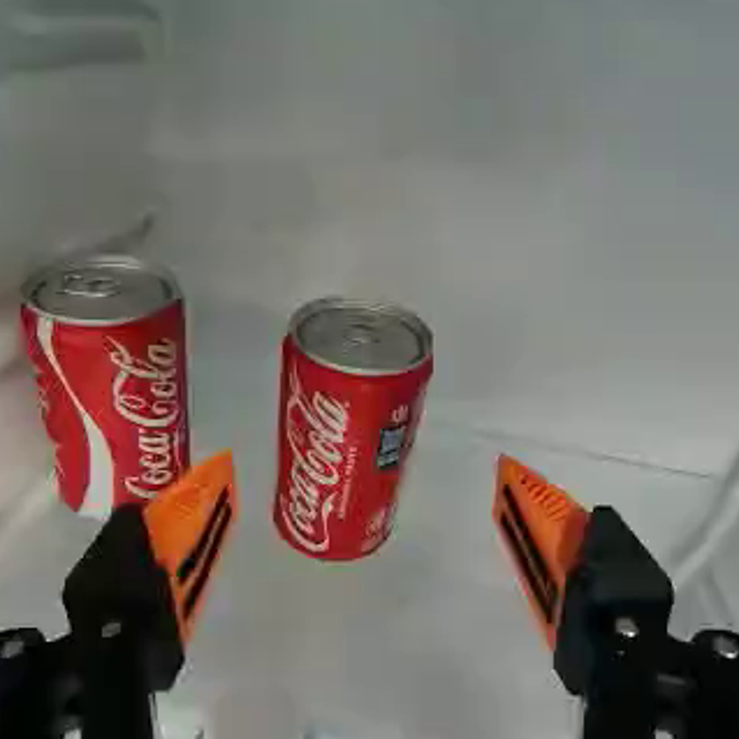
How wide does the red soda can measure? 5.3 centimeters
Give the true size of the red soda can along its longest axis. 11.4 centimeters
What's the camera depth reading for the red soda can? 20.8 centimeters
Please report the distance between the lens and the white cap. 21.6 centimeters
